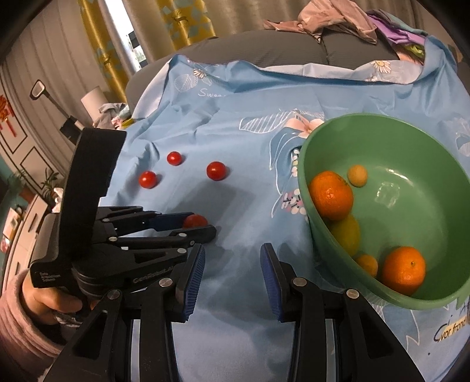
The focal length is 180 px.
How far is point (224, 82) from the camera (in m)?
0.452
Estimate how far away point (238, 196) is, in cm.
22.7
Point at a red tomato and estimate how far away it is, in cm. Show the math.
Pixel: (216, 170)
Opposite edges: (206, 171), (226, 171)
Apparent span = 226 - 206 = 20 px
Real span: about 2.8 cm
Depth = focal length * real span / apparent span = 180 * 2.8 / 20 = 25.2 cm
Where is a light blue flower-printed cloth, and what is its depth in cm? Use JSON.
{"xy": [231, 113], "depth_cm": 36.8}
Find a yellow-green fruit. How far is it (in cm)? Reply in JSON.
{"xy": [346, 232], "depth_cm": 12.6}
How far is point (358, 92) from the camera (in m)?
0.325
